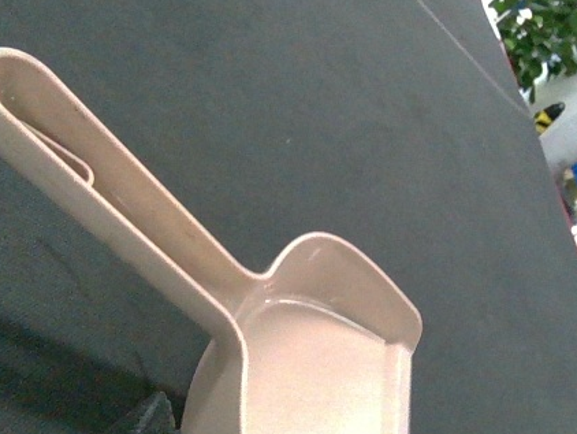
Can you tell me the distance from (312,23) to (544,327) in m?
0.49

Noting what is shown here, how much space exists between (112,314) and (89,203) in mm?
100

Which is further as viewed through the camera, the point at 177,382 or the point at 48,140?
the point at 177,382

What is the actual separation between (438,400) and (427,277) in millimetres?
145

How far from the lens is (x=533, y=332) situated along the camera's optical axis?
623mm

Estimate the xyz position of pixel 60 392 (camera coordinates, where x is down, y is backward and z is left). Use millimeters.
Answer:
(75, -239, 95)

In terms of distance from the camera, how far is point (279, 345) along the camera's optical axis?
0.32 metres

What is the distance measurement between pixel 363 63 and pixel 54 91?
615 mm

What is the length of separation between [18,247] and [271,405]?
147mm

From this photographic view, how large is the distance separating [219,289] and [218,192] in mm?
146

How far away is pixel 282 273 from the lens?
31.5 centimetres

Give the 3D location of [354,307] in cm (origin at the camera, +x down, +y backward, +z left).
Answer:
(6.4, -38.0, -4.7)

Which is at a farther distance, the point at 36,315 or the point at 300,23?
the point at 300,23

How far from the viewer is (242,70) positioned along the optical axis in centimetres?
51.9

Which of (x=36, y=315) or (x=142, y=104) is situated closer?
(x=36, y=315)

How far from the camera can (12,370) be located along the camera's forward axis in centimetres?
23.3

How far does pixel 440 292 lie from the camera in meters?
0.52

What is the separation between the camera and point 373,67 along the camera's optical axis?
782mm

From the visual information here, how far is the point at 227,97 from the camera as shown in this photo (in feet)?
1.55

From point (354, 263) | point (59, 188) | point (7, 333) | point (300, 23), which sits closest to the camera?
point (59, 188)

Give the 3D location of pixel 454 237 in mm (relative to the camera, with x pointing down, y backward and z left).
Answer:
(24, -624, -194)

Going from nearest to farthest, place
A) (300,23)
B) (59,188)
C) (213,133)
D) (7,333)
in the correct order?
(59,188)
(7,333)
(213,133)
(300,23)

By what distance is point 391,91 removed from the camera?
30.64 inches
